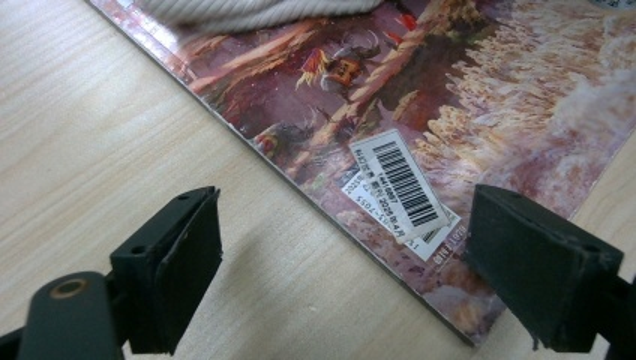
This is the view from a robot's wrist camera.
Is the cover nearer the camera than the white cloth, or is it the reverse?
the cover

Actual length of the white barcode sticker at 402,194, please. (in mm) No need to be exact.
approx. 39 millimeters

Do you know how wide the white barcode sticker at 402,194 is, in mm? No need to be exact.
approx. 19 millimeters

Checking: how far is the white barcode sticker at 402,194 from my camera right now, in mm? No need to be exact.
approx. 111 millimeters

